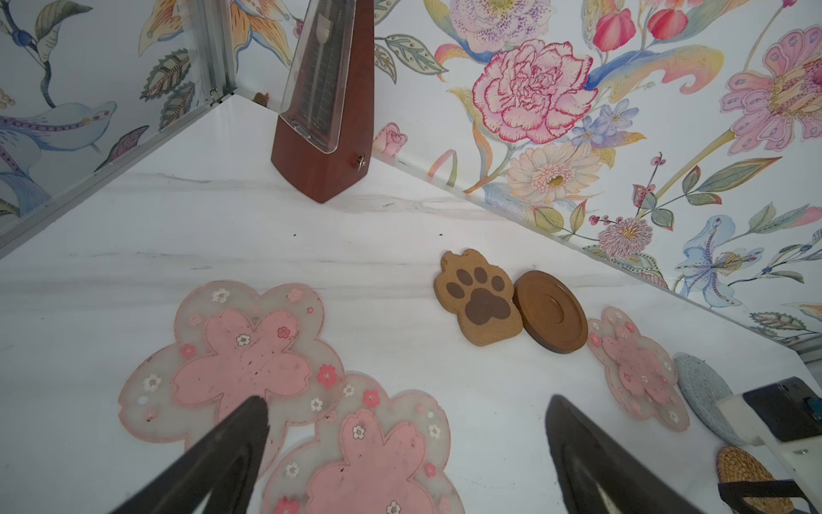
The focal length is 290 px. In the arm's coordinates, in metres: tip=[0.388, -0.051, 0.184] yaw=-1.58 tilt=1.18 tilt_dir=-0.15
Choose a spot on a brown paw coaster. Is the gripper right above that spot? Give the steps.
Brown paw coaster: pixel (472, 286)
Going straight down, the gripper lands at: (330, 467)
Error right in the picture ≈ 0.148 m
Error up in the picture ≈ 0.178 m
Picture right, in the arm's axes = (cos(yaw), sin(yaw)) = (cos(-1.58), sin(-1.58)) = (-0.009, -1.000)
Picture up, in the arm's axes = (-sin(yaw), cos(yaw)) = (1.000, -0.009)
Move = error right × picture right + error up × picture up = 0.148 × (-0.009, -1.000) + 0.178 × (1.000, -0.009) = (0.177, -0.150) m
Target = tip + move = (0.388, -0.051) + (0.177, -0.150) = (0.565, -0.201) m
Length of the move = √(0.177² + (-0.150)²) = 0.232 m
Lined up (within 0.02 m)? 0.232 ≥ 0.02, so no
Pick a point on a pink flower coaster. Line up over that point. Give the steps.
Pink flower coaster: pixel (640, 368)
Going straight down, the gripper lands at: (330, 467)
Error right in the picture ≈ 0.397 m
Error up in the picture ≈ 0.108 m
Picture right, in the arm's axes = (cos(yaw), sin(yaw)) = (cos(-1.58), sin(-1.58)) = (-0.009, -1.000)
Picture up, in the arm's axes = (-sin(yaw), cos(yaw)) = (1.000, -0.009)
Move = error right × picture right + error up × picture up = 0.397 × (-0.009, -1.000) + 0.108 × (1.000, -0.009) = (0.104, -0.398) m
Target = tip + move = (0.388, -0.051) + (0.104, -0.398) = (0.492, -0.449) m
Length of the move = √(0.104² + (-0.398)²) = 0.411 m
Lined up to begin with (within 0.02 m)? 0.411 ≥ 0.02, so no
